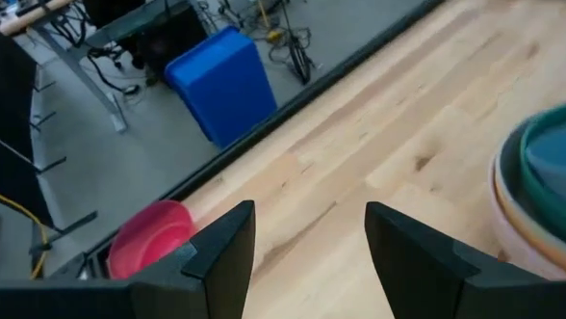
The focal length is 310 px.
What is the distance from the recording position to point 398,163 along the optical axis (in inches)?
16.56

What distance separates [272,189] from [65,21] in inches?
101.45

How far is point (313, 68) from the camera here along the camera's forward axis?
6.958 feet

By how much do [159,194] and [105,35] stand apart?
1447 mm

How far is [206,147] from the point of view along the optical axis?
81.92 inches

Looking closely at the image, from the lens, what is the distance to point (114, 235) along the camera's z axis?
0.474m

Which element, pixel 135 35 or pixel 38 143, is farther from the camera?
pixel 38 143

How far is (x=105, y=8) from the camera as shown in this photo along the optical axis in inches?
92.78

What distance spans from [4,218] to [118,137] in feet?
3.107

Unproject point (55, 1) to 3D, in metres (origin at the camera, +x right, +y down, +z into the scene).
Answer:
(-1.456, -1.010, 1.986)

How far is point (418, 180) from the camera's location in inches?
15.53

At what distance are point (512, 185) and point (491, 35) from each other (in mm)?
410

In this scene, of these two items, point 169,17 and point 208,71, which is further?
point 169,17

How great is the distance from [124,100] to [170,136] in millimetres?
955

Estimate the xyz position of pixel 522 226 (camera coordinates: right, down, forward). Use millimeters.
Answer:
(179, 50, 230)

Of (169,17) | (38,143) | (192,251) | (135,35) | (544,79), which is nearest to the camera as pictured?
(192,251)

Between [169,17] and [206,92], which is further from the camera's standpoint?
[169,17]

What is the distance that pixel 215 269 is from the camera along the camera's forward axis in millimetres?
62

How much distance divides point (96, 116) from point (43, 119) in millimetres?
742

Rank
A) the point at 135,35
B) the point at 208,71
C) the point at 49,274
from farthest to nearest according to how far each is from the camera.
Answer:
the point at 135,35
the point at 49,274
the point at 208,71

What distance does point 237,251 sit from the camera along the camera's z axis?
78mm

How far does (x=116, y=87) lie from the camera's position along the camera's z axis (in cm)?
295.3

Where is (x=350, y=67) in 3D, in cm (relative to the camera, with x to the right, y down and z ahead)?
(12.6, -17.0, 57.9)
